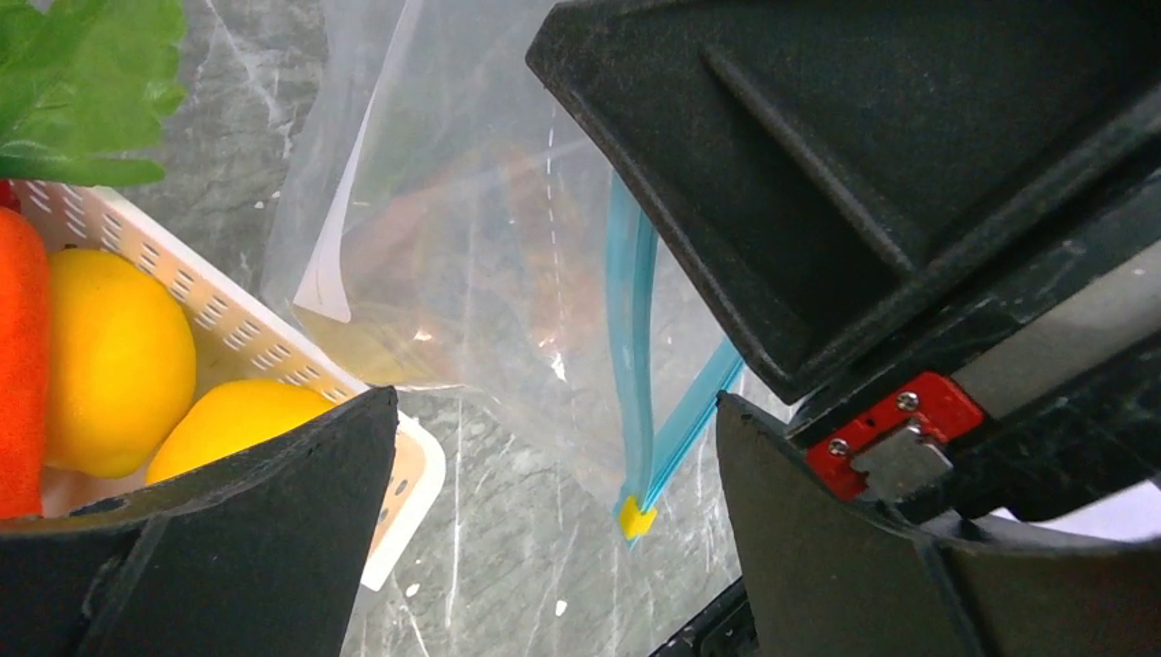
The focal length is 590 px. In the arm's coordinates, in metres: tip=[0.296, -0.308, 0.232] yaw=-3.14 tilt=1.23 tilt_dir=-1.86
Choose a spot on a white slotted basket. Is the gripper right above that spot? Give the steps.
White slotted basket: at (252, 348)
Going straight down, the gripper lands at: (313, 435)
Gap right in the picture ≈ -0.042 m
Gap up in the picture ≈ 0.035 m
Picture right, in the arm's axes = (cos(yaw), sin(yaw)) = (cos(-3.14), sin(-3.14)) = (-1.000, -0.002)
Picture up, in the arm's axes = (-sin(yaw), cos(yaw)) = (0.002, -1.000)
Move = gap right · picture right + gap up · picture up = -0.042 · (-1.000, -0.002) + 0.035 · (0.002, -1.000) = (0.042, -0.035) m
Goal = tip + move = (0.296, -0.308) + (0.042, -0.035) = (0.338, -0.343) m
Distance to move = √(0.042² + (-0.035)²) = 0.055 m
Lined up (within 0.02 m)? 0.055 ≥ 0.02, so no
